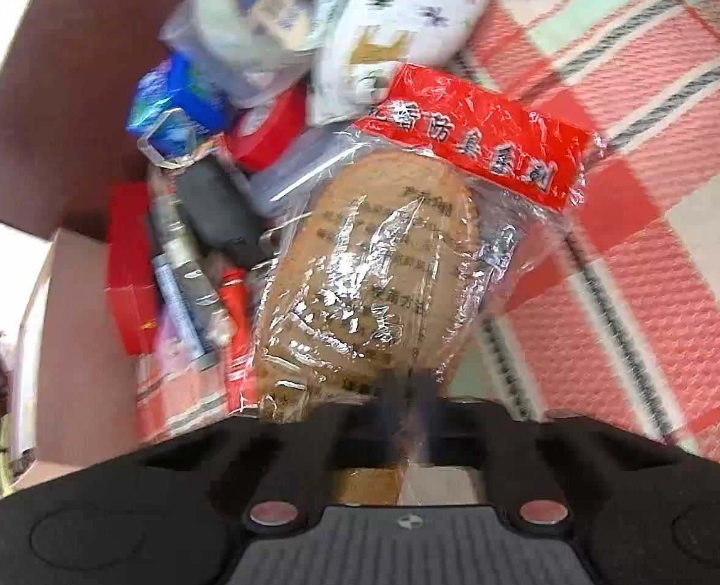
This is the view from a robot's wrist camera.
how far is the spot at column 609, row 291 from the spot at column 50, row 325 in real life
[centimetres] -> 47.4
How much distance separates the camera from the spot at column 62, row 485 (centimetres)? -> 5.7
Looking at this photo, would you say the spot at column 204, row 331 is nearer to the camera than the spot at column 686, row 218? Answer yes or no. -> no
